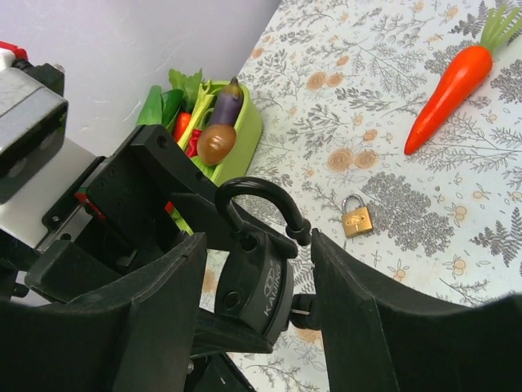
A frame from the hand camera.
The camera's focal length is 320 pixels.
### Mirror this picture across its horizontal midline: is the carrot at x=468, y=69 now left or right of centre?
Right

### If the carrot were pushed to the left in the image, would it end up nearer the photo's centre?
Yes

